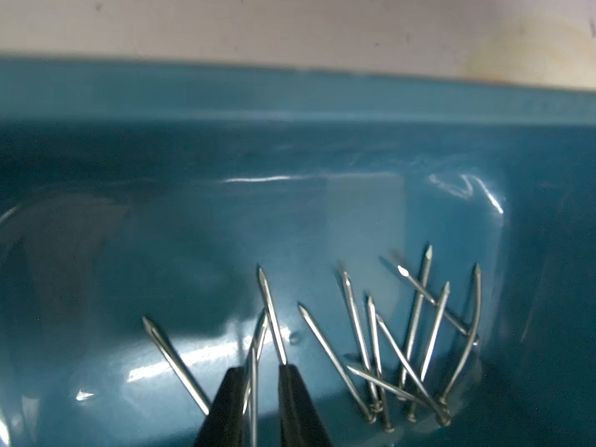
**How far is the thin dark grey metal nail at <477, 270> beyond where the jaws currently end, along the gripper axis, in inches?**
2.1 inches forward.

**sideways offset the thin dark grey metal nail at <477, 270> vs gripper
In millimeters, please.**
Just about 108 millimeters right.

